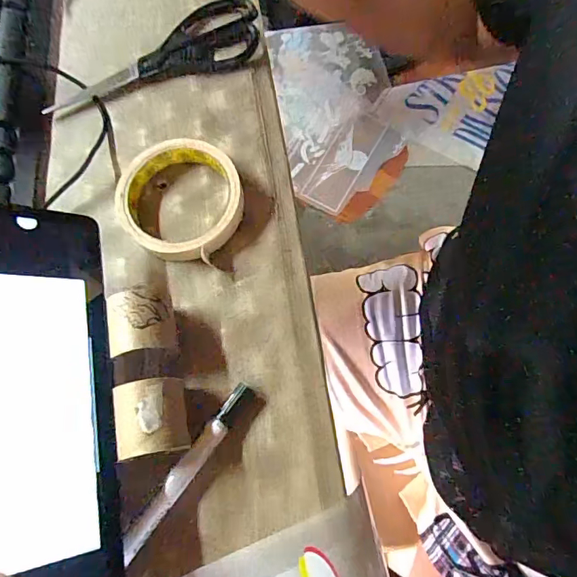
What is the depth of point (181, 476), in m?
0.281
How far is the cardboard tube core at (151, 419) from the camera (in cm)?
28.3
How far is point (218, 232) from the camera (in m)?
0.331
